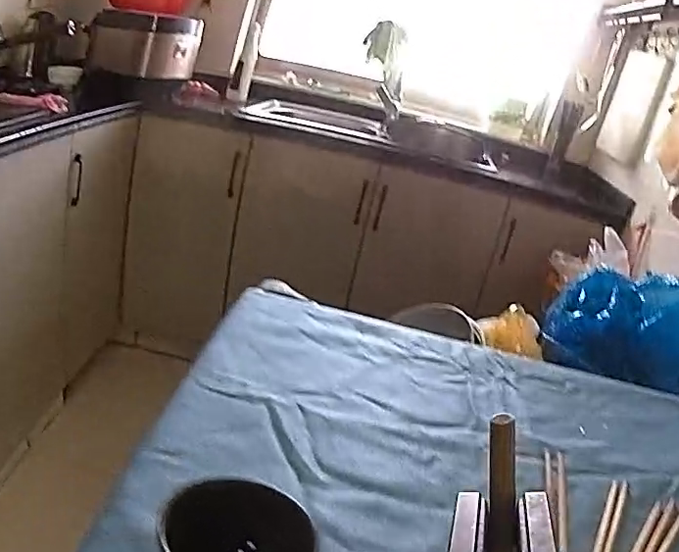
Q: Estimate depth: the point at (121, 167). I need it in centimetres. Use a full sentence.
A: Measured from the camera, the point at (121, 167) is 164.2 centimetres away.
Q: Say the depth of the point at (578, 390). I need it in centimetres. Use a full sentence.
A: Along the camera's viewing axis, the point at (578, 390) is 70.3 centimetres out.
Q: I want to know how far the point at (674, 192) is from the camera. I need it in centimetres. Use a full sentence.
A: The point at (674, 192) lies at roughly 116.7 centimetres from the camera.
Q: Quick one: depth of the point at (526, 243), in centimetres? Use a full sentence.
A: The distance between the lens and the point at (526, 243) is 164.0 centimetres.
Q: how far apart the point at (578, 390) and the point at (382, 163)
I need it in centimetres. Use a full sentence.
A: From the point at (578, 390) to the point at (382, 163) it is 104.4 centimetres.
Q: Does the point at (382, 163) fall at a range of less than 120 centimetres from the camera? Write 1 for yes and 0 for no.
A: 0
